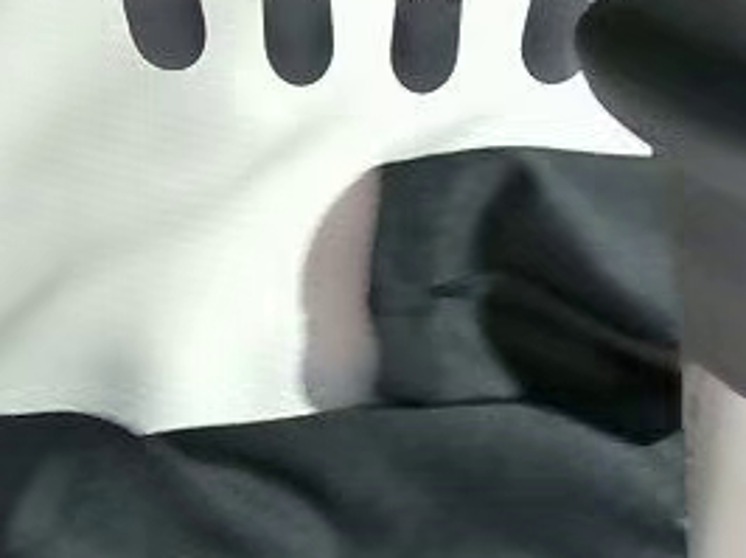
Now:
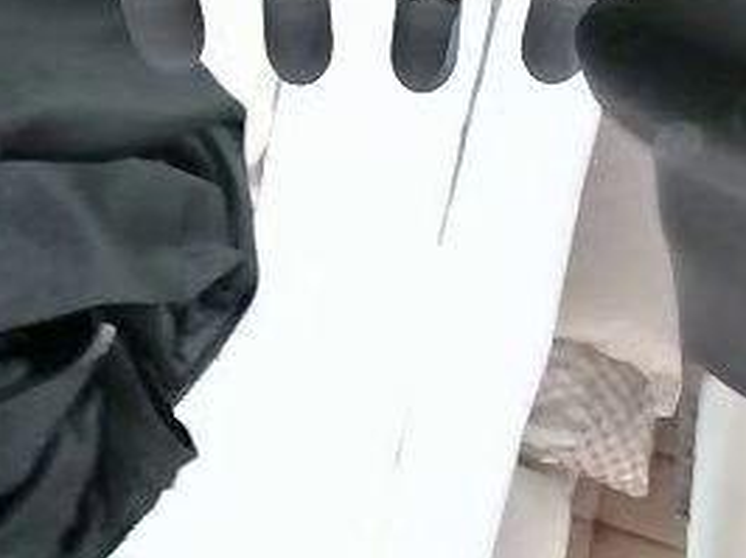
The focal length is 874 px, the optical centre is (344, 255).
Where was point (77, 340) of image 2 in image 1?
out of view
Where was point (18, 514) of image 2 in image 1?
out of view
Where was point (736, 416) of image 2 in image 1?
on the gripper
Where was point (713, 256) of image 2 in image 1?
on the gripper
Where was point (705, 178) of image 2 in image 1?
on the gripper
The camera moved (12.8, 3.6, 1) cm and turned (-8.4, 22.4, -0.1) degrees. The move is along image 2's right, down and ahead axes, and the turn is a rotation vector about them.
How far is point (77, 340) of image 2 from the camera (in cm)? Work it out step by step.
Same point in image 1: out of view, so can't triangulate
Depth ≈ 32.7 cm
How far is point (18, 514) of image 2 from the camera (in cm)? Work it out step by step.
Same point in image 1: out of view, so can't triangulate
Depth ≈ 34.6 cm
